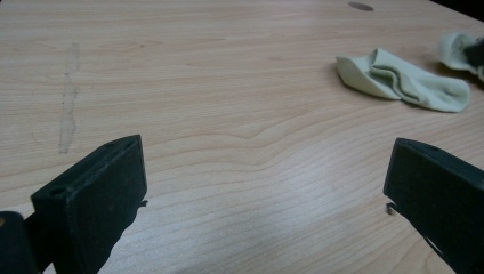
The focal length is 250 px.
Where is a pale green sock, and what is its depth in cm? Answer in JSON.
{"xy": [377, 73], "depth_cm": 26.6}
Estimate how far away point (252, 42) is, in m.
0.304
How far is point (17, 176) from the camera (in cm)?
14.1
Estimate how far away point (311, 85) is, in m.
0.249
